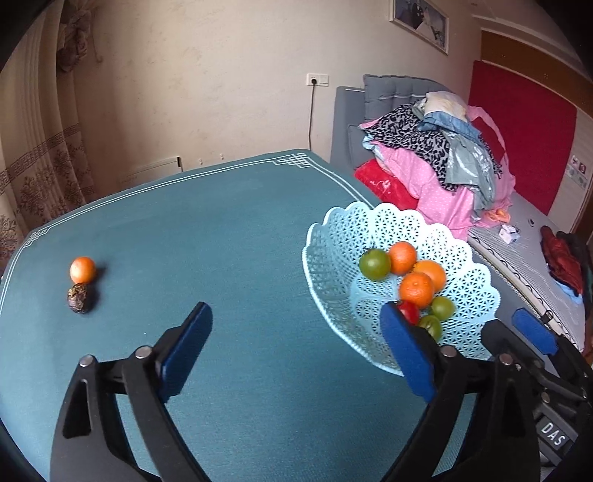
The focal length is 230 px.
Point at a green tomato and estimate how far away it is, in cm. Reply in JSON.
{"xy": [373, 263], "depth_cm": 22.4}
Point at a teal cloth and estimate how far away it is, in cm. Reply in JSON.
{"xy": [277, 399], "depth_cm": 15.2}
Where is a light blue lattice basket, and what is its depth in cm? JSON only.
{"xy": [348, 300], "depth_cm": 21.8}
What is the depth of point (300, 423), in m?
0.137
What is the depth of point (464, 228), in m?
0.926
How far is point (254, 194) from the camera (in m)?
0.368
